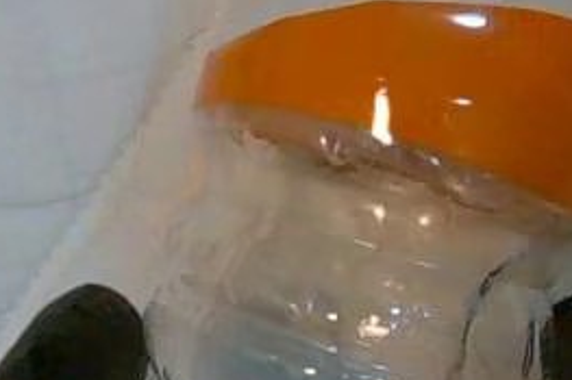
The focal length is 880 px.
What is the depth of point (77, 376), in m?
0.081
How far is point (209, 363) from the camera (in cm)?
9.9
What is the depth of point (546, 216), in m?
0.093
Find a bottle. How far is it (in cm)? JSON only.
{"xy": [418, 79], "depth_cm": 8.6}
